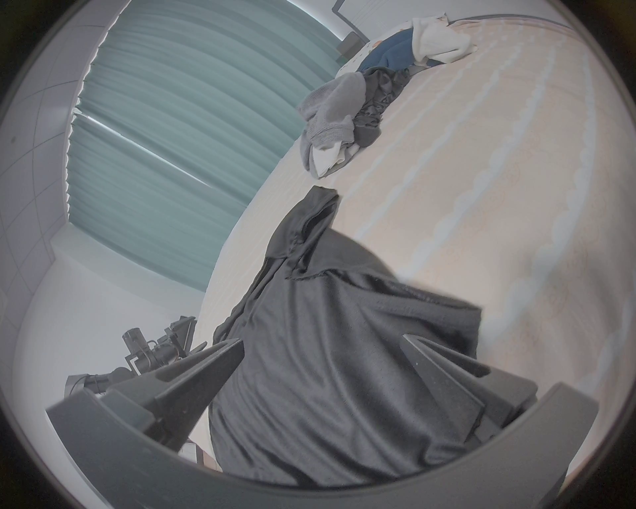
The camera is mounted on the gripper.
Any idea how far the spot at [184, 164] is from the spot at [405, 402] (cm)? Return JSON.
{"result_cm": 191}
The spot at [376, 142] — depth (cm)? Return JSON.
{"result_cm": 26}
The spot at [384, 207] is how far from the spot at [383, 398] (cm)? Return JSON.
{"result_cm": 18}
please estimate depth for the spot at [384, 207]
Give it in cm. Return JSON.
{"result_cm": 18}
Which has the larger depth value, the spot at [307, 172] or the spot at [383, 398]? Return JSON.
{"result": "spot at [307, 172]"}
